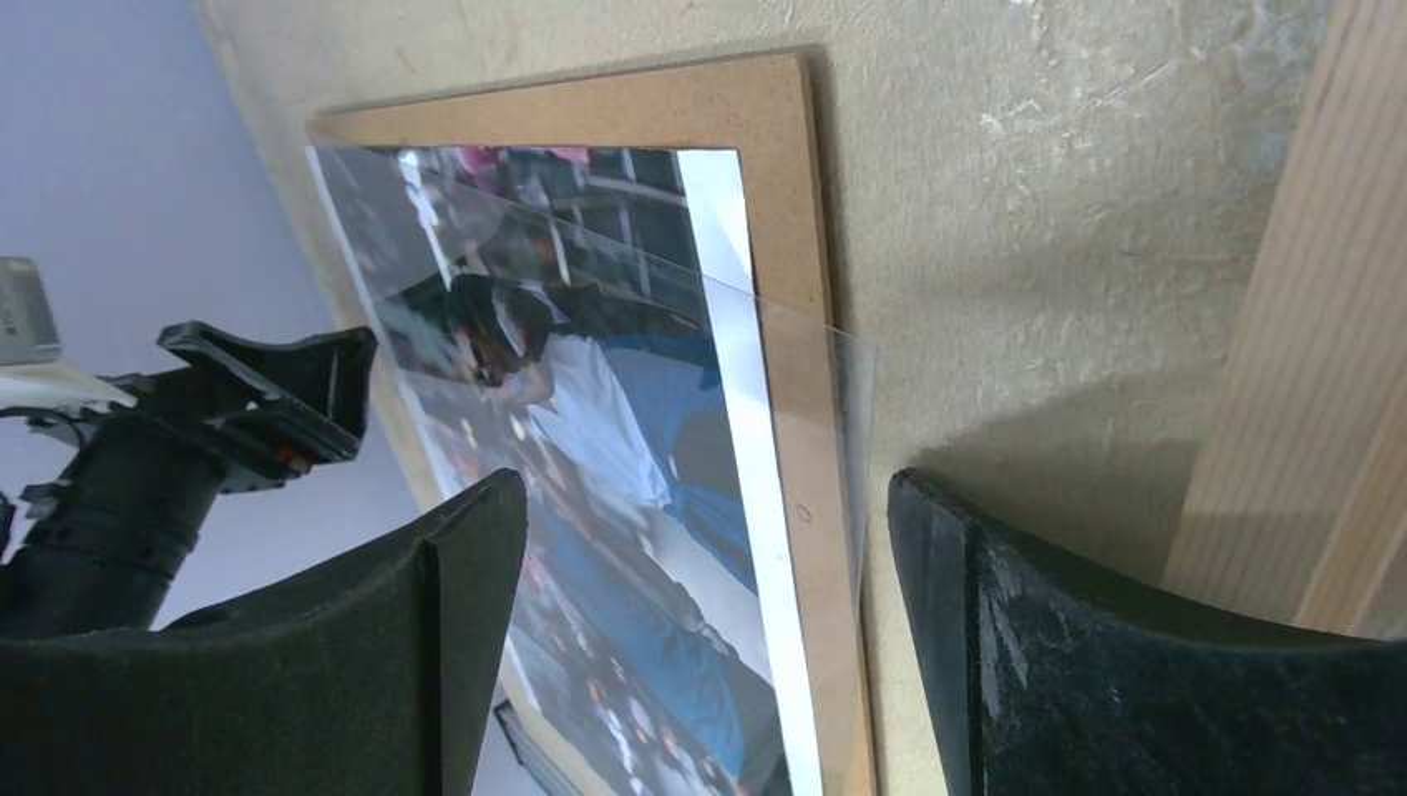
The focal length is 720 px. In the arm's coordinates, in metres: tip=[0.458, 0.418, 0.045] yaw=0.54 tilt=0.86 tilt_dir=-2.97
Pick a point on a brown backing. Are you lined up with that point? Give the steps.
Brown backing: pixel (730, 103)
Going straight down, the gripper lands at: (794, 431)
Offset right in the image ≈ -0.020 m
Offset up in the image ≈ 0.068 m
Image right, in the arm's axes = (cos(yaw), sin(yaw)) = (cos(0.54), sin(0.54)) = (0.858, 0.514)
Image up, in the arm's axes = (-sin(yaw), cos(yaw)) = (-0.514, 0.858)
Move = offset right × image right + offset up × image up = -0.020 × (0.858, 0.514) + 0.068 × (-0.514, 0.858) = (-0.052, 0.048) m
New position = tip + move = (0.458, 0.418) + (-0.052, 0.048) = (0.406, 0.466) m
Length of the move = √((-0.052)² + 0.048²) = 0.071 m
Lined up (within 0.02 m)? 0.071 ≥ 0.02, so no
